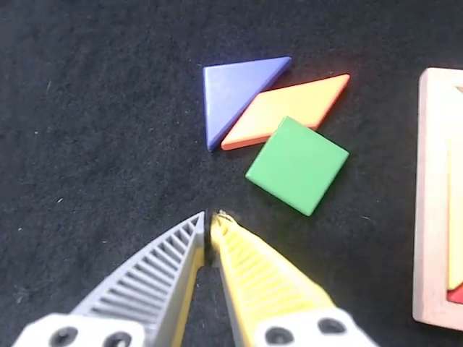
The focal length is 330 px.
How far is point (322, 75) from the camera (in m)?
0.177
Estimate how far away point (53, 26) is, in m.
0.205
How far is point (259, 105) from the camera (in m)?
0.166
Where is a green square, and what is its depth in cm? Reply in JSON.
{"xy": [296, 165], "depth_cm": 15.1}
